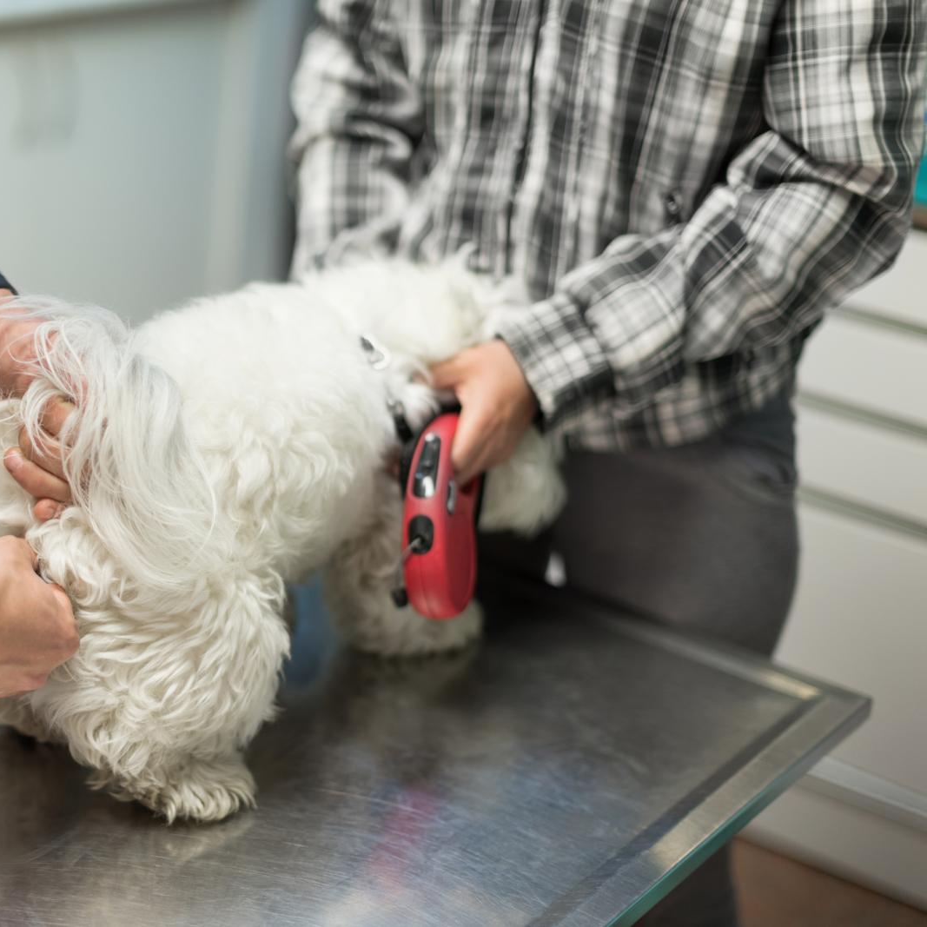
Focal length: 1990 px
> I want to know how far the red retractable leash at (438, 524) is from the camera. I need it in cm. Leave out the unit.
128.1
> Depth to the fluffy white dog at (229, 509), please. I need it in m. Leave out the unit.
1.191
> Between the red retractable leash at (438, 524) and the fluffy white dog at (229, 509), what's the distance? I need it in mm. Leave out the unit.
162
